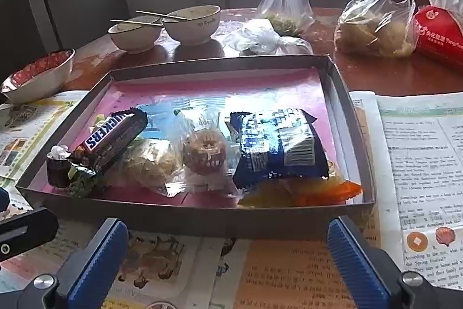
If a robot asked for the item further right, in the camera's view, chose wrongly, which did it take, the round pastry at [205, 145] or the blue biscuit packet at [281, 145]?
the round pastry
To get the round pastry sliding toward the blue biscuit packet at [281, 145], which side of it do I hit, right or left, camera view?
left
